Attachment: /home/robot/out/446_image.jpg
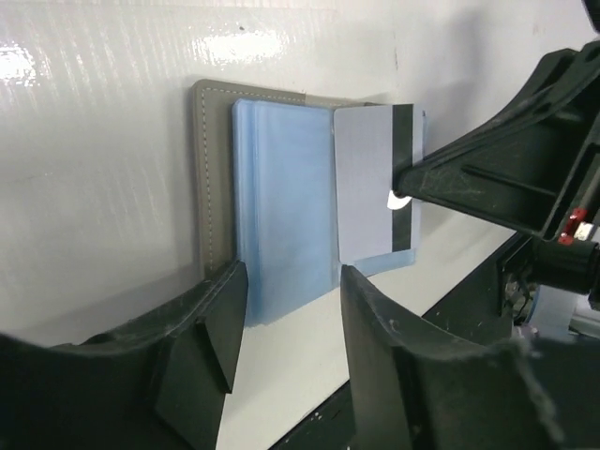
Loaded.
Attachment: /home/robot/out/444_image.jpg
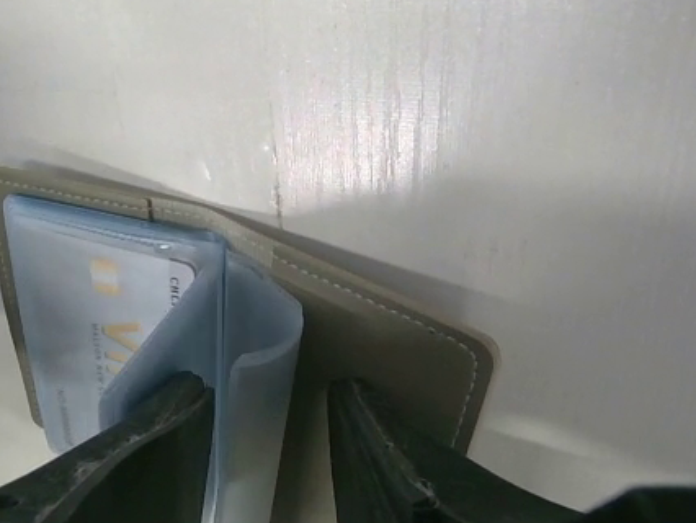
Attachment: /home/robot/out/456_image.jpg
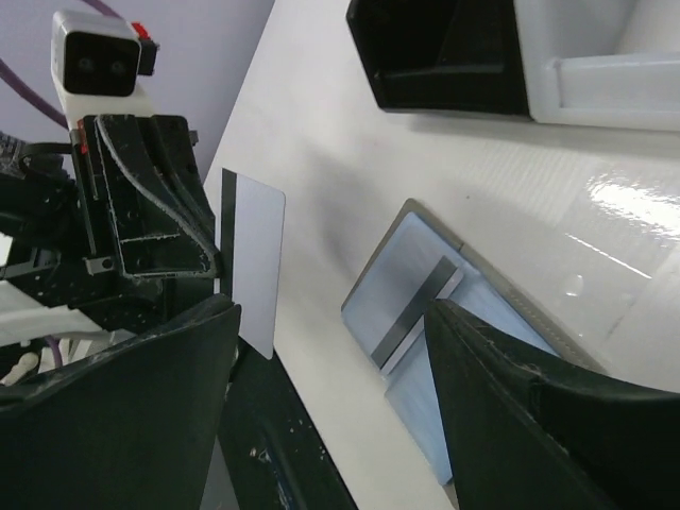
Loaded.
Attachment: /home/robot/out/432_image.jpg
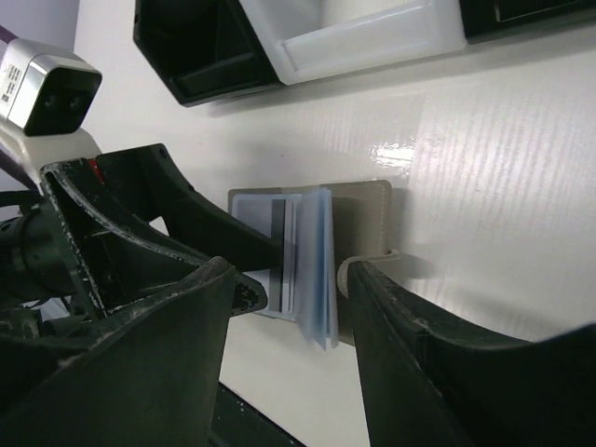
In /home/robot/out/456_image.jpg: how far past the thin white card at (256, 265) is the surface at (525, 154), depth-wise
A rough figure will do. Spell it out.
four centimetres

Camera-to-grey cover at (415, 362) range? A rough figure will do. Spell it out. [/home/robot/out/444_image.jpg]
fifteen centimetres

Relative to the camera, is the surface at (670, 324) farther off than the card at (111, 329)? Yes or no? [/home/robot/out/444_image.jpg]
no

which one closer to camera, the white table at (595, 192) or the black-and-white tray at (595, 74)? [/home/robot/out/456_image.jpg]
the black-and-white tray

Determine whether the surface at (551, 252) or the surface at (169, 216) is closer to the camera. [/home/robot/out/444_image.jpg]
the surface at (551, 252)

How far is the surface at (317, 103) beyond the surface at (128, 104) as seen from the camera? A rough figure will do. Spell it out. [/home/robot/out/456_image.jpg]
sixteen centimetres

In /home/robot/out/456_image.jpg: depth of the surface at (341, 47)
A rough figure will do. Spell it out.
forty-one centimetres

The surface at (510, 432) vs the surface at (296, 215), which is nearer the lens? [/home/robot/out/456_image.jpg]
the surface at (510, 432)

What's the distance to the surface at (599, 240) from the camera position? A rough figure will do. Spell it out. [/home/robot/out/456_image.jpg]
nineteen centimetres

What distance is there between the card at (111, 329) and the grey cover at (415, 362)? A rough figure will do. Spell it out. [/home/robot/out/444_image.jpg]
nine centimetres

